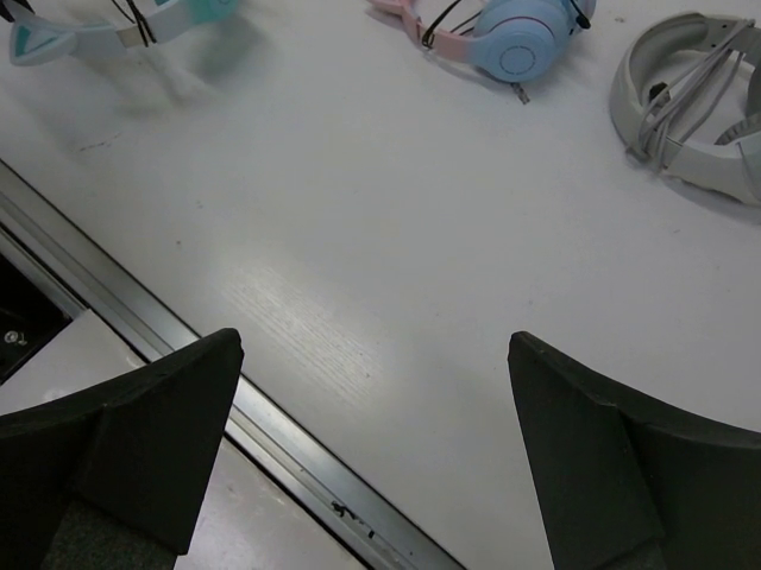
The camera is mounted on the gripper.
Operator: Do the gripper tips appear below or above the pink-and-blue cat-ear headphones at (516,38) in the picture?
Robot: below
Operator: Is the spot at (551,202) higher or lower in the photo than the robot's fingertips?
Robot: higher
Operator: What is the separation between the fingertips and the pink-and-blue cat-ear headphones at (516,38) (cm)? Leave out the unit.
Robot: 38.4
